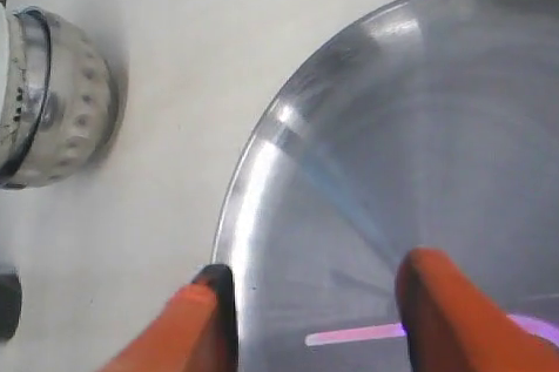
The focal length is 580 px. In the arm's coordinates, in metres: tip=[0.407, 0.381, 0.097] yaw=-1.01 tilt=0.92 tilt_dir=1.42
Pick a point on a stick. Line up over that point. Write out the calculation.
Stick: pixel (354, 335)
Where the gripper would land: (551, 293)
Offset right in the image ≈ -0.088 m
Offset up in the image ≈ -0.022 m
Image right, in the arm's axes = (cos(yaw), sin(yaw)) = (cos(-1.01), sin(-1.01)) = (0.532, -0.847)
Image up, in the arm's axes = (-sin(yaw), cos(yaw)) = (0.847, 0.532)
Move = offset right × image right + offset up × image up = -0.088 × (0.532, -0.847) + (-0.022) × (0.847, 0.532) = (-0.065, 0.063) m
New position = tip + move = (0.407, 0.381) + (-0.065, 0.063) = (0.342, 0.444) m
Distance to move = √((-0.065)² + 0.063²) = 0.091 m
Lined up already (within 0.02 m)? 0.091 ≥ 0.02, so no
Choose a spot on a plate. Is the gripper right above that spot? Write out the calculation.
Plate: pixel (472, 112)
Where the gripper would land: (551, 293)
Offset right in the image ≈ -0.027 m
Offset up in the image ≈ 0.070 m
Image right, in the arm's axes = (cos(yaw), sin(yaw)) = (cos(-1.01), sin(-1.01)) = (0.532, -0.847)
Image up, in the arm's axes = (-sin(yaw), cos(yaw)) = (0.847, 0.532)
Move = offset right × image right + offset up × image up = -0.027 × (0.532, -0.847) + 0.070 × (0.847, 0.532) = (0.045, 0.060) m
New position = tip + move = (0.407, 0.381) + (0.045, 0.060) = (0.452, 0.441) m
Distance to move = √(0.045² + 0.060²) = 0.075 m
Lined up (within 0.02 m)? 0.075 ≥ 0.02, so no
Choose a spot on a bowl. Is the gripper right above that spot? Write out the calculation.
Bowl: pixel (42, 100)
Where the gripper would land: (551, 293)
Offset right in the image ≈ -0.309 m
Offset up in the image ≈ 0.113 m
Image right, in the arm's axes = (cos(yaw), sin(yaw)) = (cos(-1.01), sin(-1.01)) = (0.532, -0.847)
Image up, in the arm's axes = (-sin(yaw), cos(yaw)) = (0.847, 0.532)
Move = offset right × image right + offset up × image up = -0.309 × (0.532, -0.847) + 0.113 × (0.847, 0.532) = (-0.069, 0.322) m
New position = tip + move = (0.407, 0.381) + (-0.069, 0.322) = (0.338, 0.703) m
Distance to move = √((-0.069)² + 0.322²) = 0.329 m
Lined up (within 0.02 m)? 0.329 ≥ 0.02, so no
